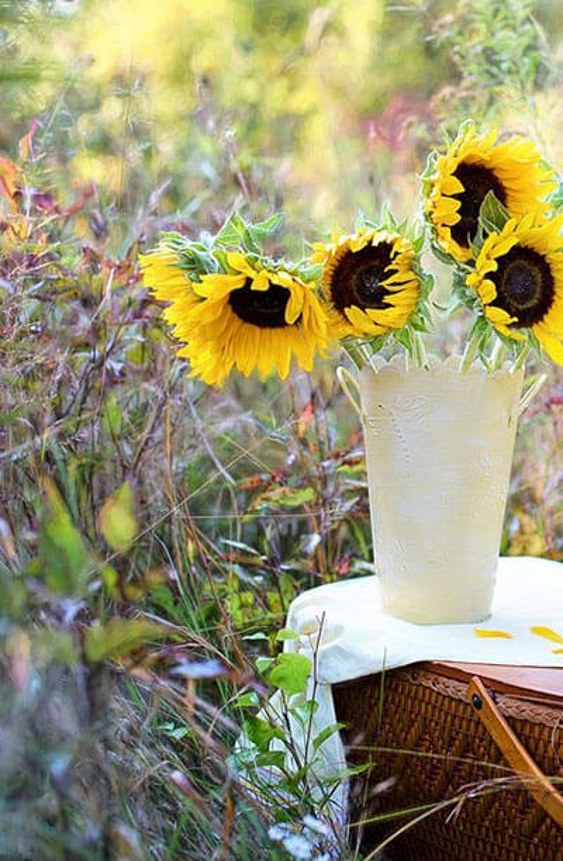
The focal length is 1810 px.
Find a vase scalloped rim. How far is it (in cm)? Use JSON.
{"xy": [434, 366], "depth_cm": 157.6}
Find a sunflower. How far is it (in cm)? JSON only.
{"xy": [244, 320], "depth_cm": 154.8}
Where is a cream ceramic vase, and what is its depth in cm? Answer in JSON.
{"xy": [438, 483], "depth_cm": 158.5}
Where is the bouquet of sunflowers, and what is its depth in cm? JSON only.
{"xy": [377, 275], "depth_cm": 152.3}
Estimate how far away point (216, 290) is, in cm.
150.0
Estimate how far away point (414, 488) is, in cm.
159.1
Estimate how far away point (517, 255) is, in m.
1.502
